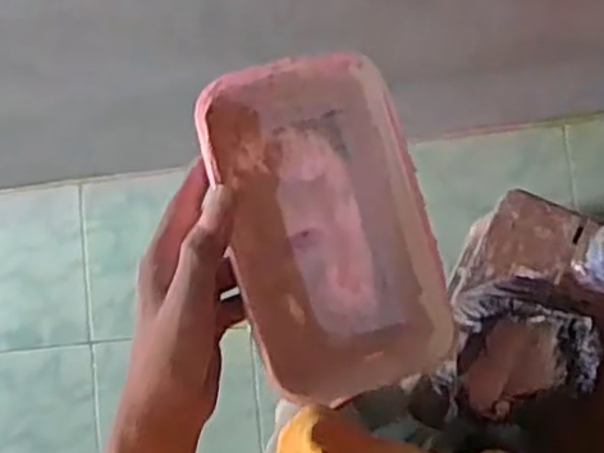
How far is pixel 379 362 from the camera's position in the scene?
1.696 ft

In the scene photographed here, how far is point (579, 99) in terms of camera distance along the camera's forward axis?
1.348 metres

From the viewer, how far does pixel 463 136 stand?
148.4 centimetres

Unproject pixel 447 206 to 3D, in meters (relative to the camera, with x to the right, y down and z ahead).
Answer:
(0.264, -0.036, 1.508)

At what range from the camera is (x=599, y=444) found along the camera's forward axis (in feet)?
2.982

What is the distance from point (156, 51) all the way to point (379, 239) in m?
0.494

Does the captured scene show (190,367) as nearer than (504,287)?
Yes

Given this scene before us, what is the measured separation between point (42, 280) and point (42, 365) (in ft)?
0.526

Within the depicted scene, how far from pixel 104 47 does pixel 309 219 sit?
497 millimetres

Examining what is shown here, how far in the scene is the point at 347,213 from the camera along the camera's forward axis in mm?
532

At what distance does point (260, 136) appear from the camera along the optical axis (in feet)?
1.743

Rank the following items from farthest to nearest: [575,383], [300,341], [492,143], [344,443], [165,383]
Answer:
[492,143] > [575,383] > [344,443] > [300,341] > [165,383]

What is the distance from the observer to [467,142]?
1.488m

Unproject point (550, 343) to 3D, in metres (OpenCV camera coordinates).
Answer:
(0.267, 0.125, 0.886)

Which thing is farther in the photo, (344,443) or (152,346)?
(344,443)

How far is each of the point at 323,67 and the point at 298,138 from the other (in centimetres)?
6.6

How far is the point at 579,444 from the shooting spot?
913 millimetres

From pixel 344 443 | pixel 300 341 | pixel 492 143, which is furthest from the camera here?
pixel 492 143

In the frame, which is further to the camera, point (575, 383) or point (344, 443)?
point (575, 383)

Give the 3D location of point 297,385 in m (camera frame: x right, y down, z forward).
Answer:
(-0.003, 0.098, 0.515)

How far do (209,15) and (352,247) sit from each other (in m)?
0.439

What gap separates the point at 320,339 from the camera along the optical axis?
520 mm

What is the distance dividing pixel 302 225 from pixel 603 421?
0.552m
